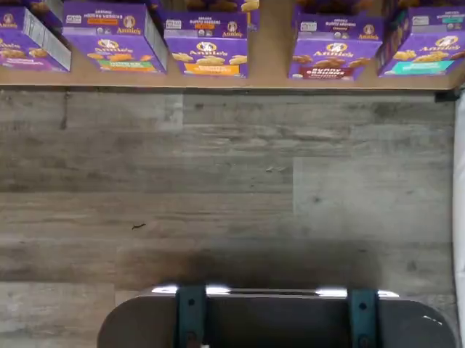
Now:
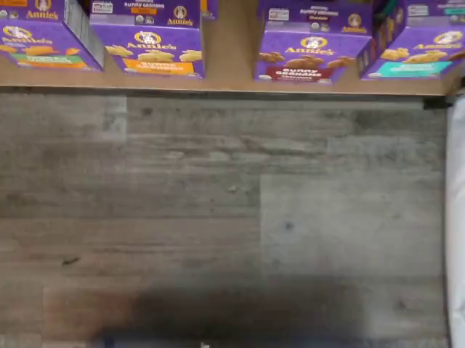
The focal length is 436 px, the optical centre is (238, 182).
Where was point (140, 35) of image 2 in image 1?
[201, 44]
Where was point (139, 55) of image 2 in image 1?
[197, 60]
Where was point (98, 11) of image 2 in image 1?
[170, 27]
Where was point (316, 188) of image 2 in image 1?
[340, 169]
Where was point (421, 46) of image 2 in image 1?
[425, 48]
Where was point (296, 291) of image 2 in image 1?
[323, 254]
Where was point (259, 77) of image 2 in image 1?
[293, 76]
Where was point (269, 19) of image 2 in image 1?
[301, 30]
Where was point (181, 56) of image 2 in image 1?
[230, 60]
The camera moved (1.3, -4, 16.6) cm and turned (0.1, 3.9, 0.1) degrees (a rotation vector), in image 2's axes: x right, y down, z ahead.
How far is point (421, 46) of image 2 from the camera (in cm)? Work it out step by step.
Same point in image 1: (425, 48)
Lens distortion: small
Without the rotation = (425, 48) rotated by (-0.1, -3.9, -0.1) degrees = (390, 52)
Shift in x = 390 - 421 = -31 px
Pixels from centre = 390 - 238 = 152 px
Depth = (focal length × move right - pixels from centre × move ahead) / shift = (436 × 1.3 - 152 × 16.6) / (-31) = (566.8 - 2523.2) / (-31) = -1956.4 / (-31) = 63.1 cm
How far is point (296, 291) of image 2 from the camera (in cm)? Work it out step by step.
Same point in image 1: (323, 254)
Lens distortion: small
Without the rotation = (323, 254) rotated by (-0.1, -3.9, -0.1) degrees = (293, 254)
Shift in y = 254 - 291 = -37 px
Pixels from centre = 254 - 182 = 72 px
Depth = (focal length × move down - pixels from centre × move ahead) / shift = (436 × (-4) - 72 × 16.6) / (-37) = (-1744 - 1195.2) / (-37) = -2939.2 / (-37) = 79.4 cm
